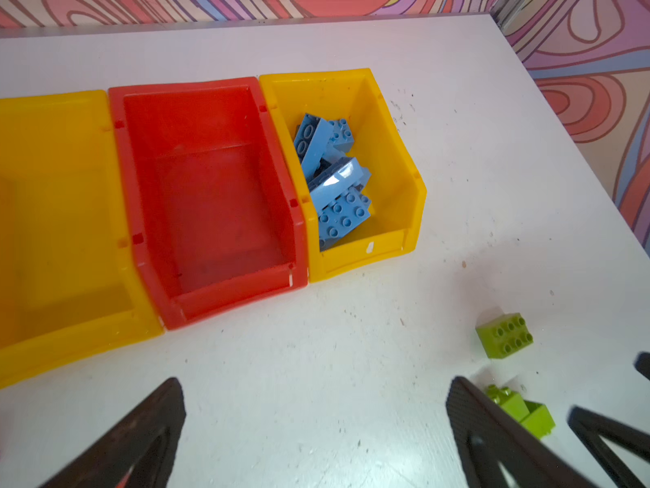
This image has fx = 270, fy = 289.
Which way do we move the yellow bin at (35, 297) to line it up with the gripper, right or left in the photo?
right
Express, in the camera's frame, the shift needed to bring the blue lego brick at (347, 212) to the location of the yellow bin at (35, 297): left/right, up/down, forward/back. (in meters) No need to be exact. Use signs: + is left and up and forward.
0.26, -0.07, -0.05
